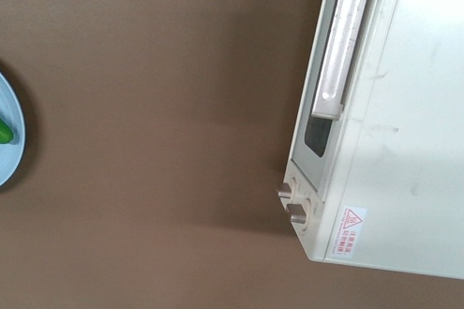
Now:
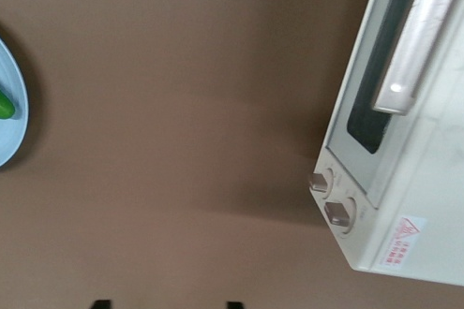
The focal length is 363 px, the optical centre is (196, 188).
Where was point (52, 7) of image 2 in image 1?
[47, 47]
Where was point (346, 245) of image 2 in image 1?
[305, 241]
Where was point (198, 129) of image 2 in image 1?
[177, 149]
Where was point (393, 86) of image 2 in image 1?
[324, 95]
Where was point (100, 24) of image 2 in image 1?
[88, 60]
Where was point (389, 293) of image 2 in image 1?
[368, 302]
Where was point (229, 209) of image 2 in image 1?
[209, 222]
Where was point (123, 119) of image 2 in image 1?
[109, 141]
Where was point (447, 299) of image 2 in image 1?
[425, 306]
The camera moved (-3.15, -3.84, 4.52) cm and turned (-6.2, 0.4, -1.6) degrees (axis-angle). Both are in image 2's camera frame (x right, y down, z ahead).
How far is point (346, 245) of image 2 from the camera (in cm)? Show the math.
Same point in image 1: (305, 241)
Lens distortion: small
With the camera's turn undone = (305, 241) rotated by (6.2, -0.4, 1.6) degrees = (300, 204)
Shift in x = 300 - 346 = -46 px
Pixels from centre = 300 - 196 = 104 px
Depth = (focal length × move right - pixels from centre × move ahead) / shift = (363 × (-3.15) - 104 × 4.52) / (-46) = (-1143.45 - 470.08) / (-46) = -1613.53 / (-46) = 35.1 cm
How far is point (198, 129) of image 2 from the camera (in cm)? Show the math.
Same point in image 1: (177, 149)
Lens distortion: small
With the camera's turn undone = (177, 149) rotated by (6.2, -0.4, 1.6) degrees = (176, 108)
Shift in x = 176 - 198 = -22 px
Pixels from centre = 176 - 196 = -20 px
Depth = (focal length × move right - pixels from centre × move ahead) / shift = (363 × (-3.15) - (-20) × 4.52) / (-22) = (-1143.45 - (-90.4)) / (-22) = -1053.05 / (-22) = 47.9 cm
